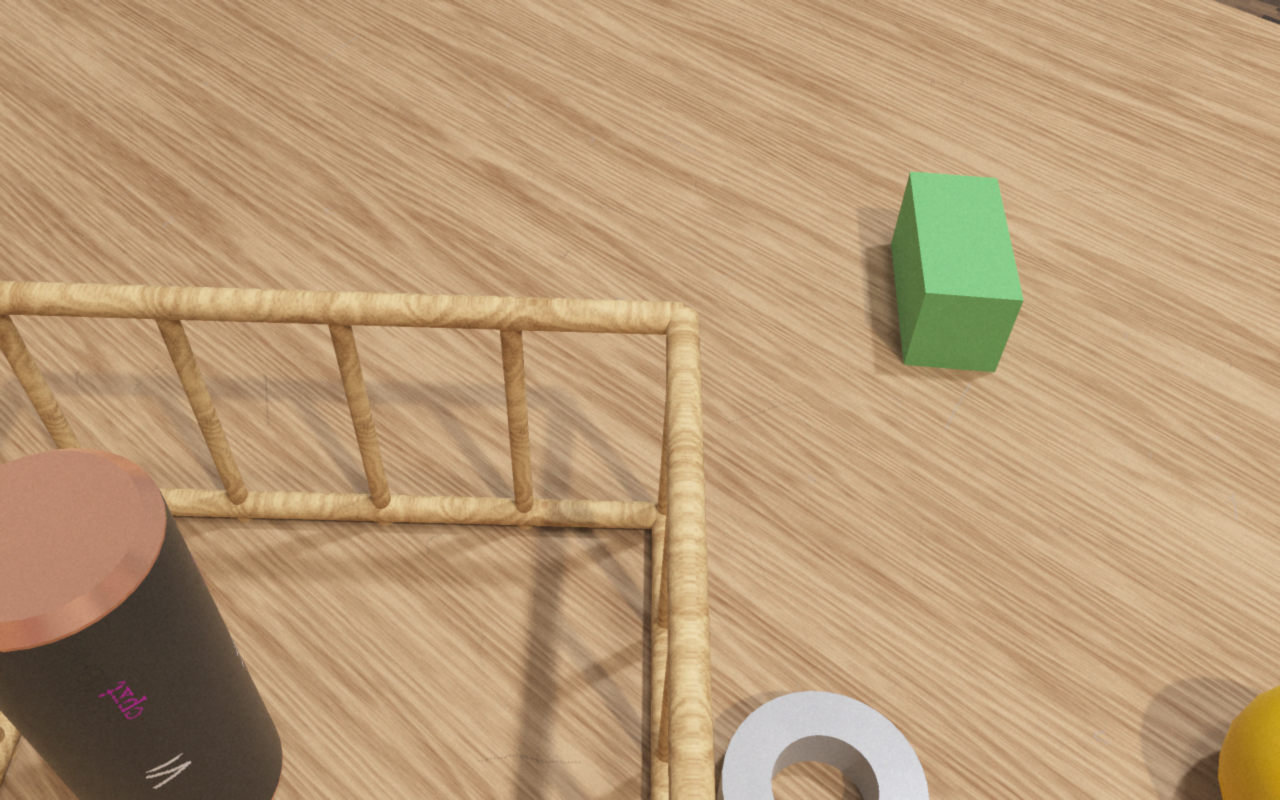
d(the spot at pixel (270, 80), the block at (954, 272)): 37.7 centimeters
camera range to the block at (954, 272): 44.6 centimeters
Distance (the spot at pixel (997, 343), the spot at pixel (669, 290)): 14.2 centimeters
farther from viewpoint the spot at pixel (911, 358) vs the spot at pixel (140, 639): The spot at pixel (911, 358)
